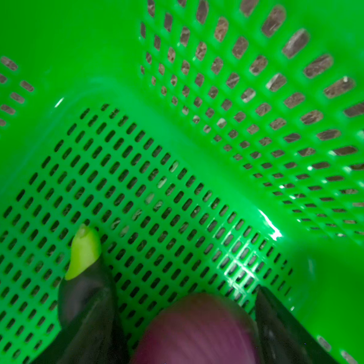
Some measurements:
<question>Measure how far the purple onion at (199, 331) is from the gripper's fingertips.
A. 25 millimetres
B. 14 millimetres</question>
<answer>B.</answer>
